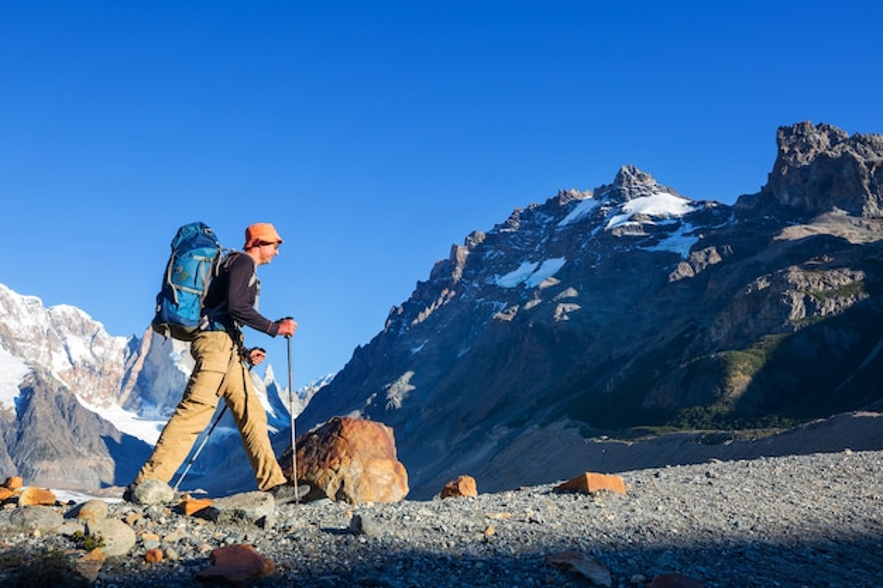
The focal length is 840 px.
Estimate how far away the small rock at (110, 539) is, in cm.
651.2
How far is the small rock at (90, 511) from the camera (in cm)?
771.5
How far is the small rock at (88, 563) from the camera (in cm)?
574.2
